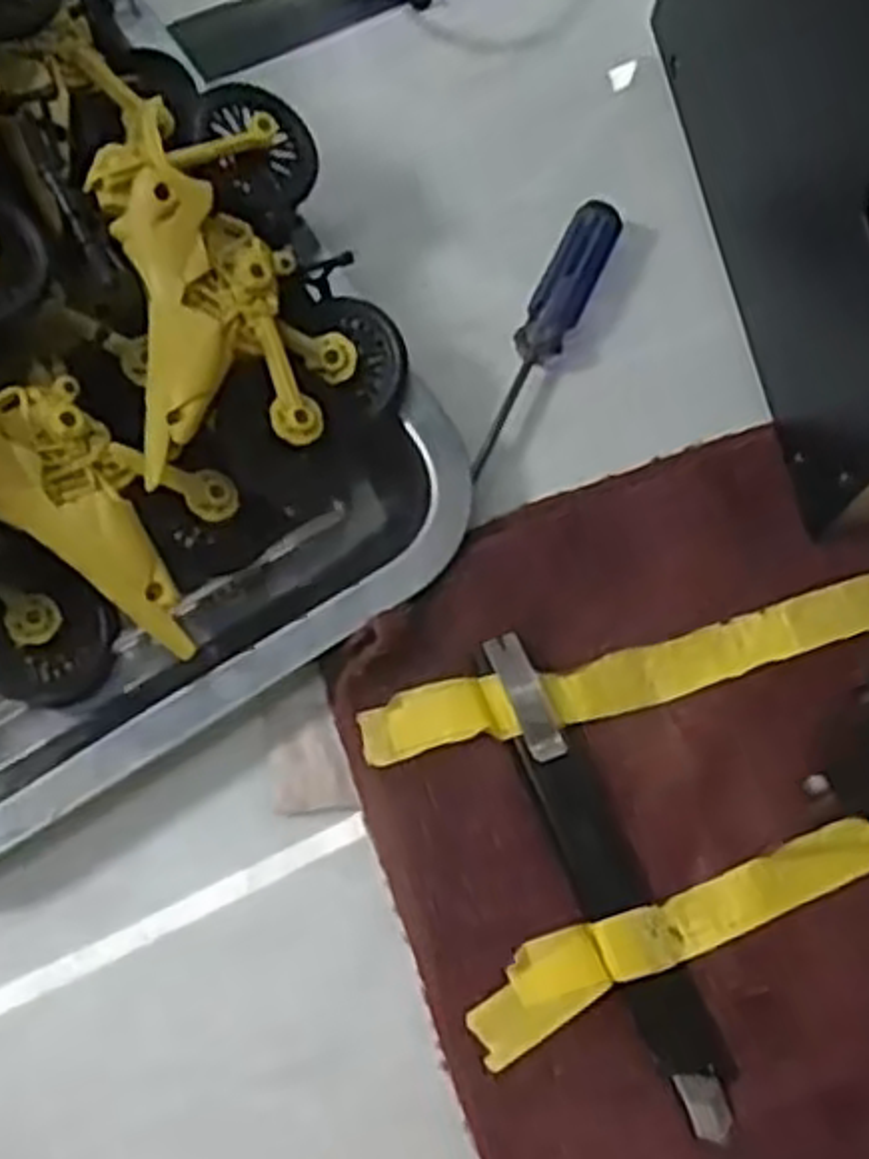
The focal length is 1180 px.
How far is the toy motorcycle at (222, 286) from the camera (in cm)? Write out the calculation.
Edge pixels: (107, 84), (181, 450)
Physical size across the line of sight ≈ 10.4 cm
Size in the image = sqrt((181 - 107)^2 + (450 - 84)^2) = 373 px
Depth = focal length * physical size / size in the image = 1180 * 10.4 / 373 = 32.9 cm
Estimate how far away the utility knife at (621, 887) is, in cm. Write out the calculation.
Edge pixels: (493, 637), (728, 1140)
Physical size across the line of sight ≈ 14.5 cm
Size in the image = sqrt((728 - 493)^2 + (1140 - 637)^2) = 555 px
Depth = focal length * physical size / size in the image = 1180 * 14.5 / 555 = 30.8 cm
